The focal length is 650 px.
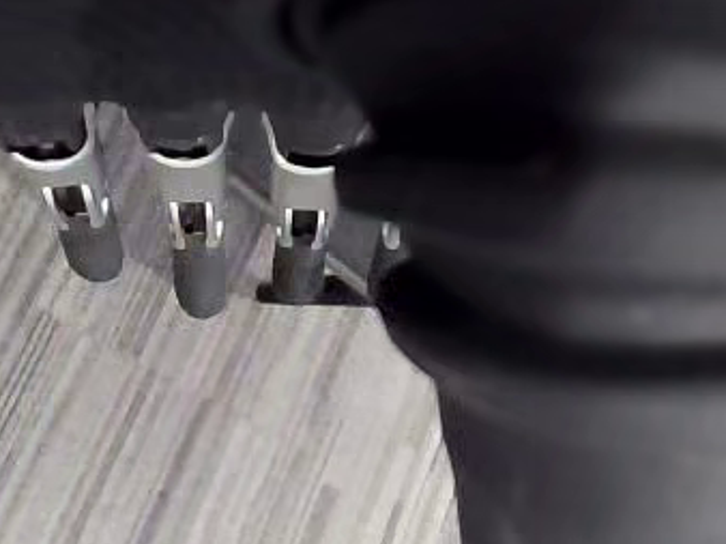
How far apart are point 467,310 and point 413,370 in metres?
0.825

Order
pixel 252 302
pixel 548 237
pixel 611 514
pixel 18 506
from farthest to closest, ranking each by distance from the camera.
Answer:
1. pixel 252 302
2. pixel 18 506
3. pixel 611 514
4. pixel 548 237

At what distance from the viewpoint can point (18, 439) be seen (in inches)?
21.15

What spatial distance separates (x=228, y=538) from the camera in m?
0.670

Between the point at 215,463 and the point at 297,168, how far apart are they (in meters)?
0.594

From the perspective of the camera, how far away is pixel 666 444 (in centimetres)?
8.2

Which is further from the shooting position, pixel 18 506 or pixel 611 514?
pixel 18 506

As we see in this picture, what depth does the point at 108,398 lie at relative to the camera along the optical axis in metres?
0.599

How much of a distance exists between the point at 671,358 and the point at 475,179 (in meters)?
0.031

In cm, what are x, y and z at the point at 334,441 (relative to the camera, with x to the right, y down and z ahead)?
(-3.5, 21.2, 78.9)

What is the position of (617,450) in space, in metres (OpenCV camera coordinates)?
(0.032, 0.023, 0.084)

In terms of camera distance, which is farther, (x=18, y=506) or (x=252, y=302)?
(x=252, y=302)

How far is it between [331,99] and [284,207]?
66 millimetres

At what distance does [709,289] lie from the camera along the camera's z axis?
70 mm

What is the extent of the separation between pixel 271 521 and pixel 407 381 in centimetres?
27.5

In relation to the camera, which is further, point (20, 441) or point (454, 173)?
point (20, 441)

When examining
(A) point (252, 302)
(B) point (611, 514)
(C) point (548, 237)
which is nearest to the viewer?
(C) point (548, 237)

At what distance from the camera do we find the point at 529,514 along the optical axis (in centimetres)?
9.7

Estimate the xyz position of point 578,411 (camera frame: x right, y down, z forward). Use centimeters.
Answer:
(2.6, 1.7, 8.1)

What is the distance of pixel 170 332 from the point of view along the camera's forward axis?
654mm

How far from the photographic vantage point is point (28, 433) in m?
0.544

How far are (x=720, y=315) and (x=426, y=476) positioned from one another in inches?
34.30

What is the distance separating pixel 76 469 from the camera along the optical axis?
22.33 inches
